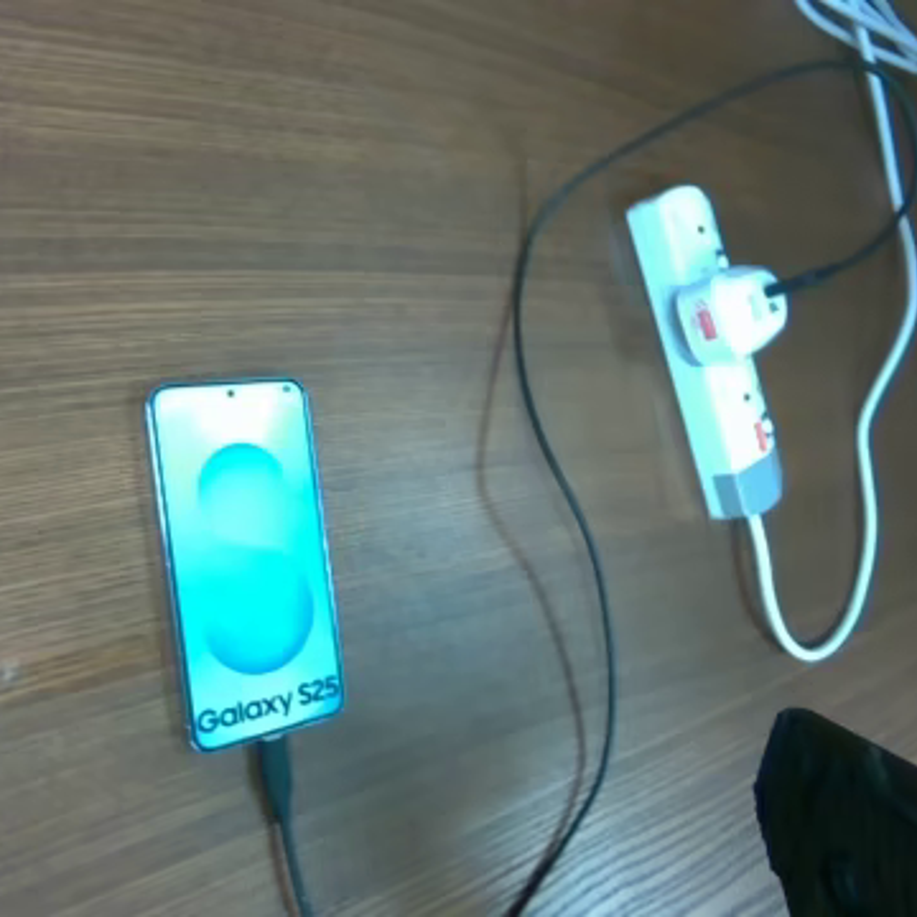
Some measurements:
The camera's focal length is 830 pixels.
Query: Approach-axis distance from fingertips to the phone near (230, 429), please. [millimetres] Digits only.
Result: 238
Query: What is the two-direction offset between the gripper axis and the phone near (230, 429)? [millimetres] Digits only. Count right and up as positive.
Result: -55, -65
